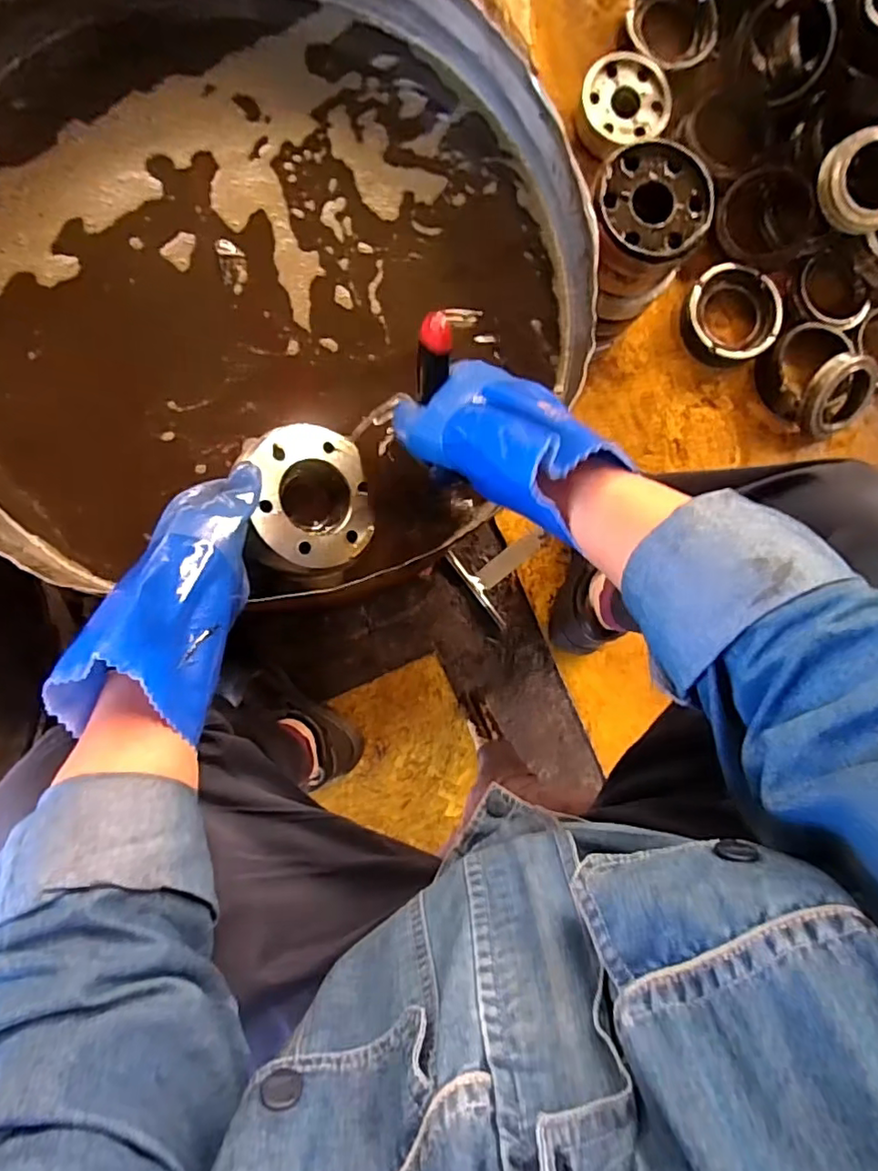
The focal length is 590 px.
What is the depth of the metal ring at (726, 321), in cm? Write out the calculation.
Edge pixels: (729, 261), (729, 367)
Real size ~ 14.3 cm
Size in the image = 367 - 261 = 106 px
Depth = focal length * real size / size in the image = 590 * 14.3 / 106 = 79.6 cm
